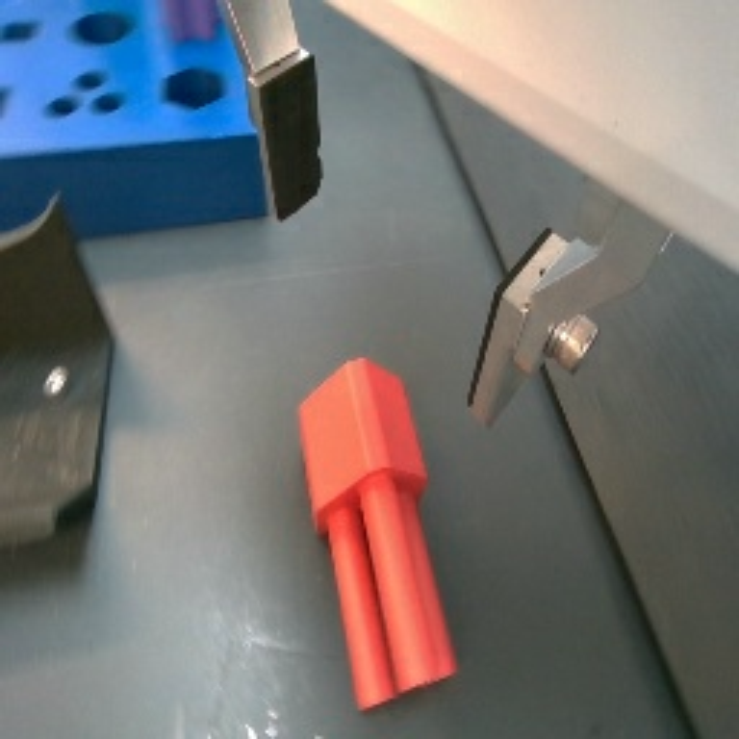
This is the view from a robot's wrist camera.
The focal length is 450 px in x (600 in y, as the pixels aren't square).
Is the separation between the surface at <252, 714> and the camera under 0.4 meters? yes
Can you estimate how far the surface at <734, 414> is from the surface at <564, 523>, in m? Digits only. 0.082
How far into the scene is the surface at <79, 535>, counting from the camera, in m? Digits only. 0.210
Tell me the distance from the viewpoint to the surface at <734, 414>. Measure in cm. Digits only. 19.5
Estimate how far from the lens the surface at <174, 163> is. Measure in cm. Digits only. 28.2
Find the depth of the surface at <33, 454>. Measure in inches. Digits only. 8.6
